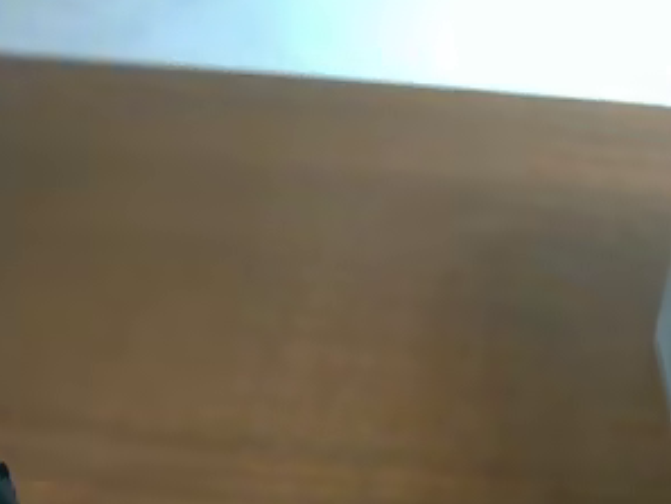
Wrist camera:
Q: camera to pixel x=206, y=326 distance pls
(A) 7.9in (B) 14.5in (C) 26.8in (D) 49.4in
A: B
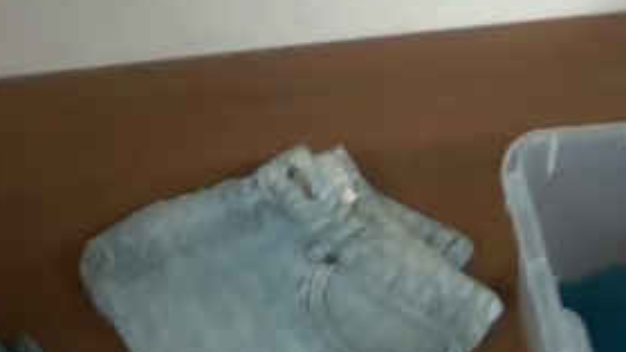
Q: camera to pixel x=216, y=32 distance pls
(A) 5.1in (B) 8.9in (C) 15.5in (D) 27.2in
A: D
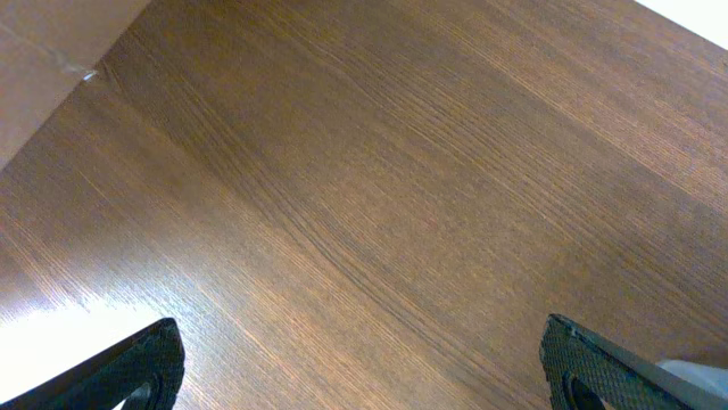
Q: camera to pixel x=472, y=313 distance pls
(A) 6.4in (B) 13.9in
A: B
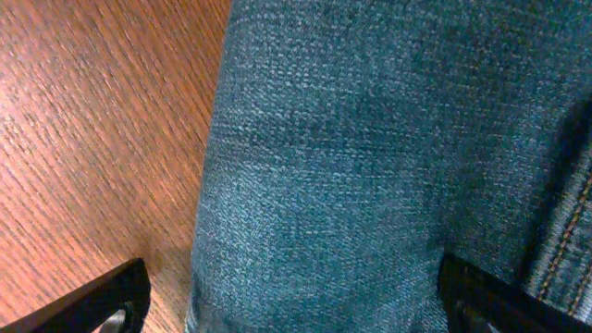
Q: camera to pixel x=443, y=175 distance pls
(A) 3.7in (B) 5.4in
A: A
